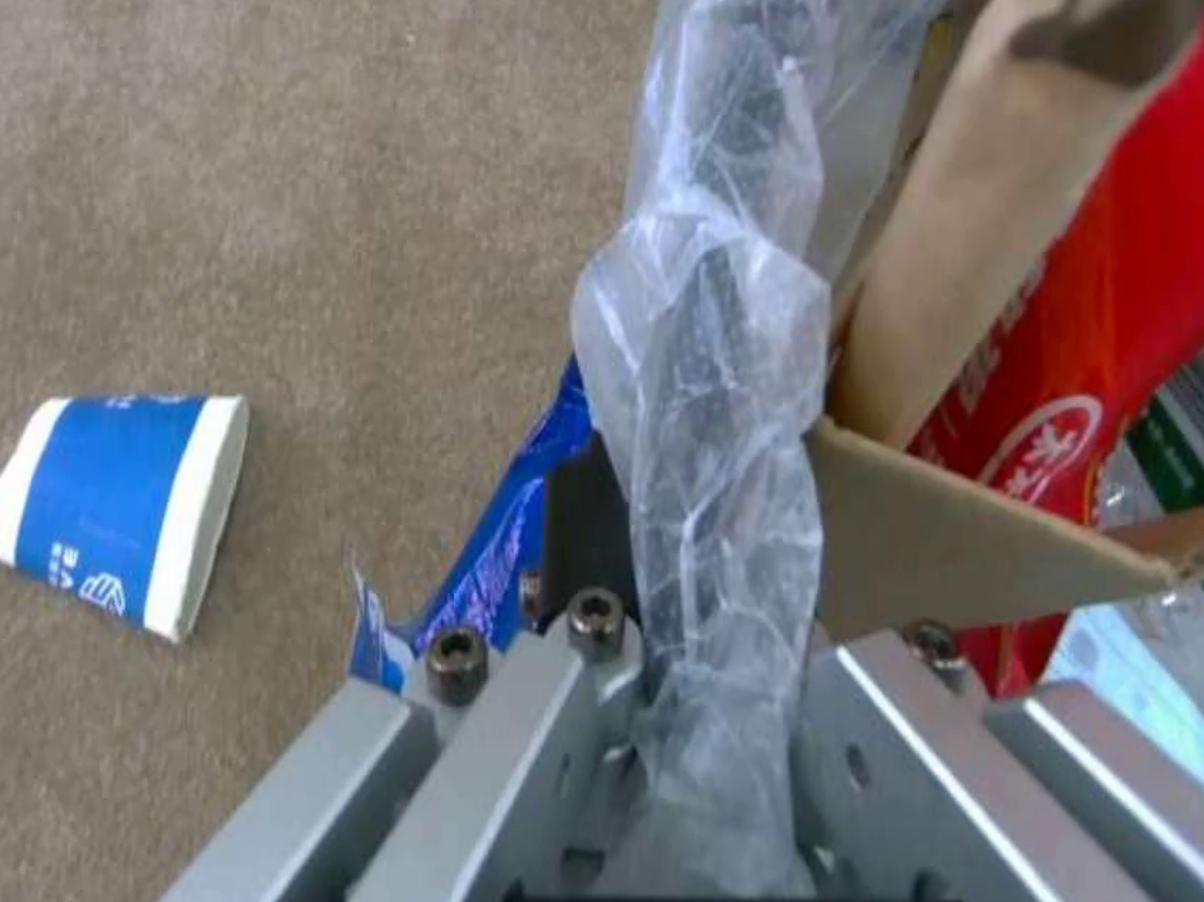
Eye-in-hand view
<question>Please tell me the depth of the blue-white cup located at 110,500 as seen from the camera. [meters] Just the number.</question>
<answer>0.380</answer>
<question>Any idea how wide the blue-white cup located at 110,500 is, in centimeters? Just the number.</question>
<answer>11.9</answer>
